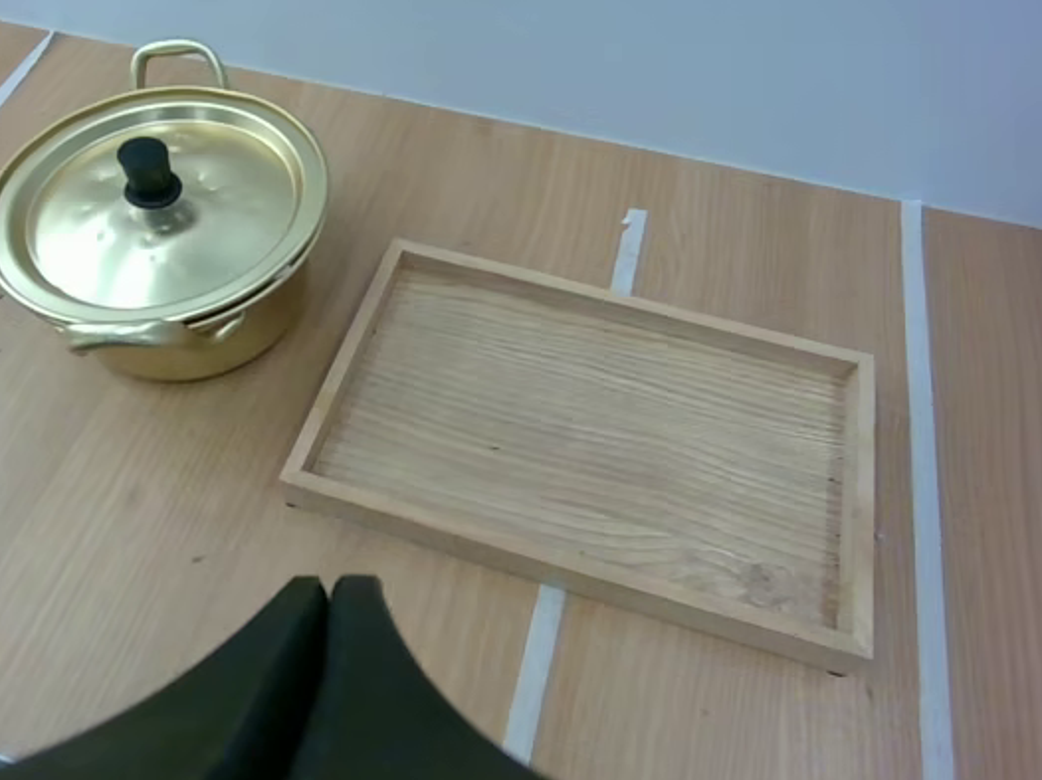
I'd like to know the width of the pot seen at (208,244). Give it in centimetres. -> About 16.9 centimetres across.
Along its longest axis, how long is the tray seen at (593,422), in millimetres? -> 262 millimetres.
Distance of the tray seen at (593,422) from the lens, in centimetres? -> I'd estimate 38.8 centimetres.
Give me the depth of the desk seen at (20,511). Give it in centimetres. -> Roughly 37.2 centimetres from the viewpoint.
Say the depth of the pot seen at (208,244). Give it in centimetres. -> Roughly 36.4 centimetres from the viewpoint.
